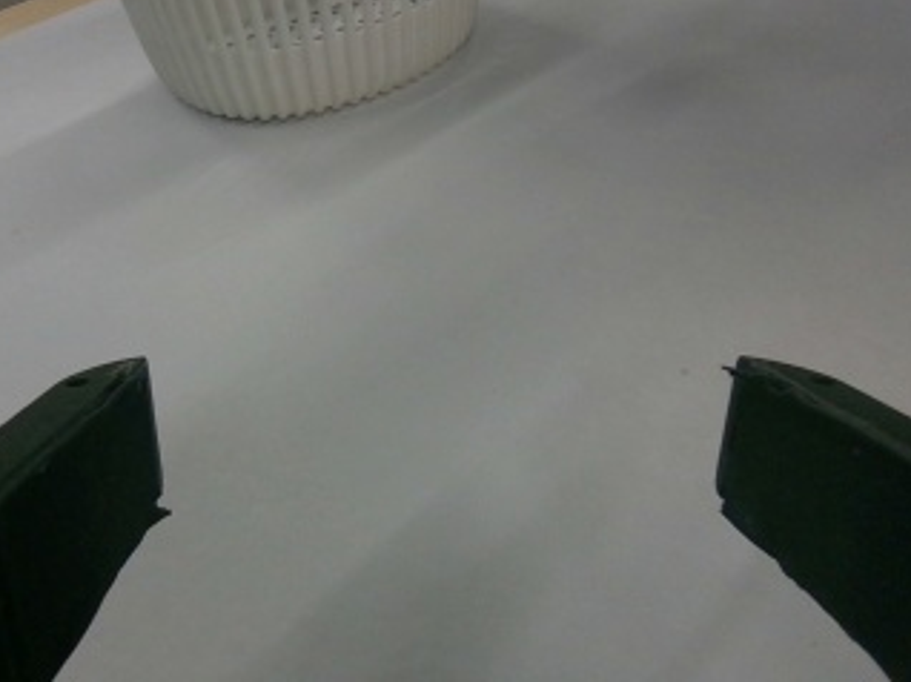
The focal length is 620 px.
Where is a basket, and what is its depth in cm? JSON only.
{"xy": [313, 50], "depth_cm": 23.9}
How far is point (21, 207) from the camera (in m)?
0.24
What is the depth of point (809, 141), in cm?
22.7
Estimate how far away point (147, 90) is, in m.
0.29
